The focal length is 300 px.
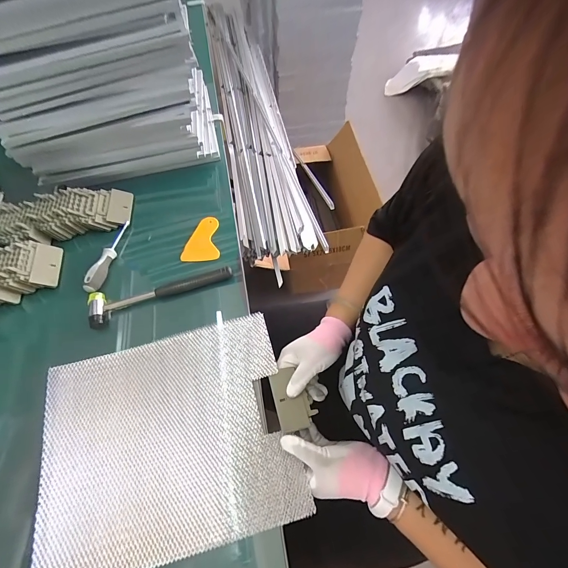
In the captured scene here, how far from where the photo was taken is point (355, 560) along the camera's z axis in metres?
0.500

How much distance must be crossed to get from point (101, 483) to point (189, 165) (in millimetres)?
596

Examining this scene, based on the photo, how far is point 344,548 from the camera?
1.683ft

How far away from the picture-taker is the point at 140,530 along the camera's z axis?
346 millimetres

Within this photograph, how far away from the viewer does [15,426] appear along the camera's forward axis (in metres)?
0.557

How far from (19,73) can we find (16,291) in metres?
0.340

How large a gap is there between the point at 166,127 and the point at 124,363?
42.9 cm

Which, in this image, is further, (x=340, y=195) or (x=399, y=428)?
(x=340, y=195)

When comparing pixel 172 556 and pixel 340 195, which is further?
pixel 340 195

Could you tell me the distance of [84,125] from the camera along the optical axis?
51.3 cm

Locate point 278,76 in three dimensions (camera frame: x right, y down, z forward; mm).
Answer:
(-24, -879, 1279)

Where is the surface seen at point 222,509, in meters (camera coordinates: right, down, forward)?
(-0.076, 0.277, 0.353)

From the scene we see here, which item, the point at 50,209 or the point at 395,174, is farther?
the point at 395,174

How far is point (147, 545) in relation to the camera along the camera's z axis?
33.7 centimetres

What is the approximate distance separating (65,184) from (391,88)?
1.875 meters

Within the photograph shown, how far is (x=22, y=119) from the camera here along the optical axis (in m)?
0.485

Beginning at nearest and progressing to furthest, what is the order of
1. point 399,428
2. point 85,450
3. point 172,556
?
point 399,428 → point 172,556 → point 85,450

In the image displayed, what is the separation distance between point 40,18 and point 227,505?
698mm

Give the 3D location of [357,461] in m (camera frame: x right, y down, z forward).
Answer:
(0.090, 0.219, 0.361)

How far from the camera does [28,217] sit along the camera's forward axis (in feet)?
1.765

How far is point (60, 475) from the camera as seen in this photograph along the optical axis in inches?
14.48

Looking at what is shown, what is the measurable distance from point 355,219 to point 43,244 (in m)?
1.085

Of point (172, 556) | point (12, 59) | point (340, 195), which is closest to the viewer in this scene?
point (172, 556)
